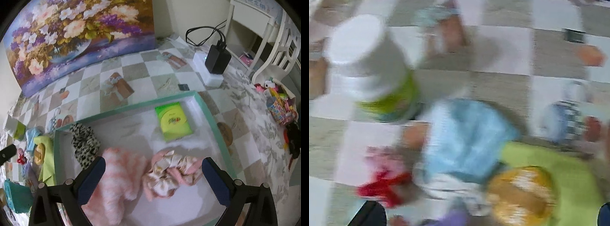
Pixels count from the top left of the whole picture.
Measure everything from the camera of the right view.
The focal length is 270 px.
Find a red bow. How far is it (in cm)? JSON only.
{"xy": [381, 187], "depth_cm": 21.5}
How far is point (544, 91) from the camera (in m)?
0.269
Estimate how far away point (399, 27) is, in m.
0.313
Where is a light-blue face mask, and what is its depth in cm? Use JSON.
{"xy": [467, 141], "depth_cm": 22.8}
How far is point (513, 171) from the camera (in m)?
0.223
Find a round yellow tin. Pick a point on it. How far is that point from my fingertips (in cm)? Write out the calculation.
Where the fingertips would meet: pixel (489, 199), depth ≈ 13.1 cm
Round yellow tin: pixel (521, 192), depth ≈ 21.1 cm
Ahead = object depth - fingertip depth = 21.1 - 13.1 = 8.0 cm
Right of the fingertips ≈ 2.5 cm
Down from the fingertips ≈ 1.6 cm
Distance = √(ahead² + right² + down²) = √(8.0² + 2.5² + 1.6²) = 8.5 cm
